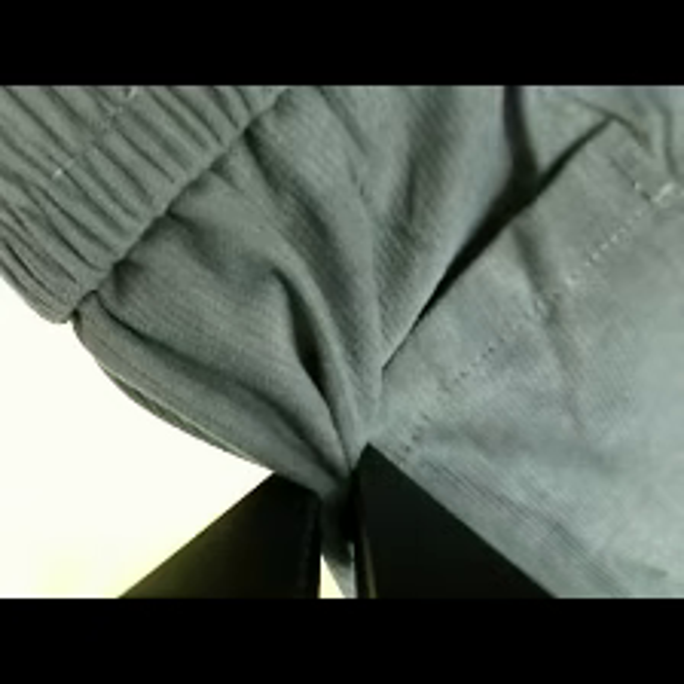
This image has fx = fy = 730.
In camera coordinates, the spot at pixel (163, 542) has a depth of 22.1cm.
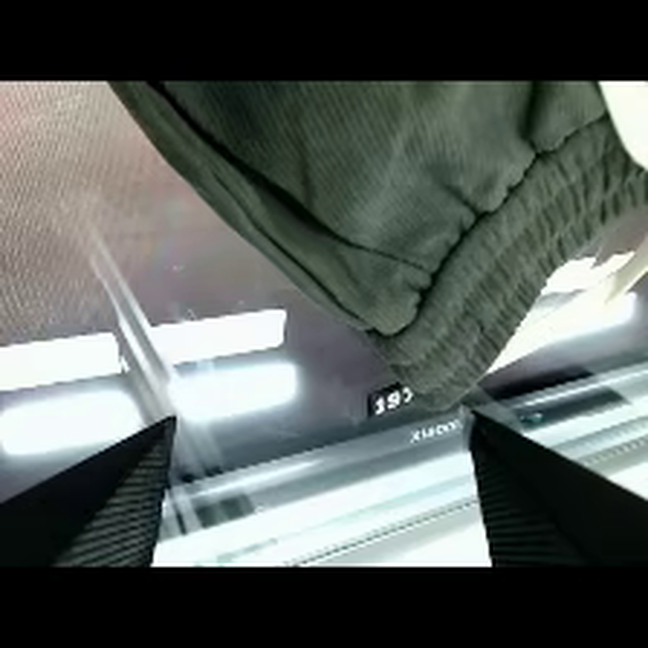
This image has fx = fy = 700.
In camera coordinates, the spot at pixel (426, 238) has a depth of 21.4cm.
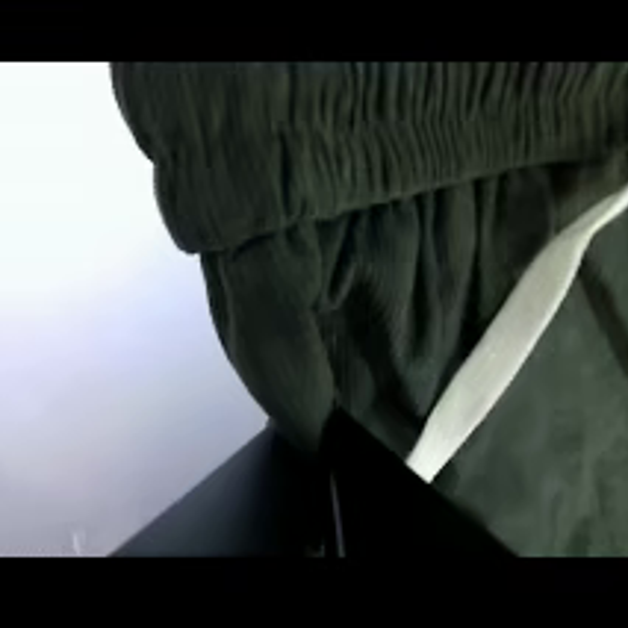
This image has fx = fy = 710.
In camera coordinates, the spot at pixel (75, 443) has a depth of 16.4cm.
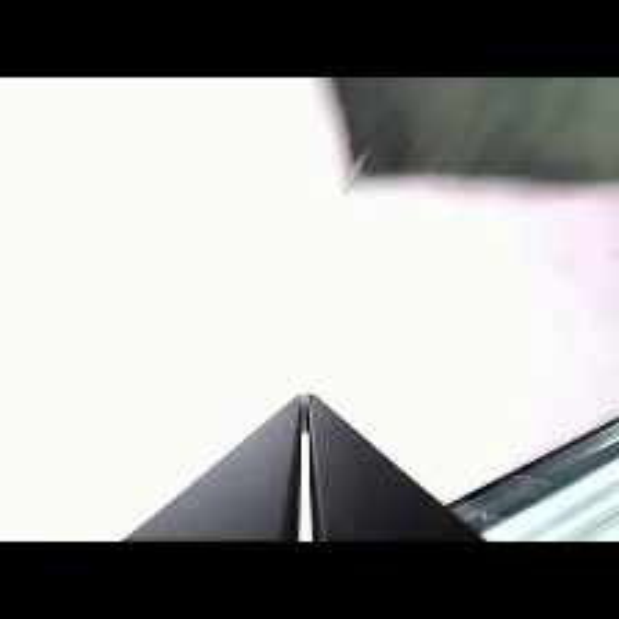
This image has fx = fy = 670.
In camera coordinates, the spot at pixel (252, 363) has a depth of 39.1cm.
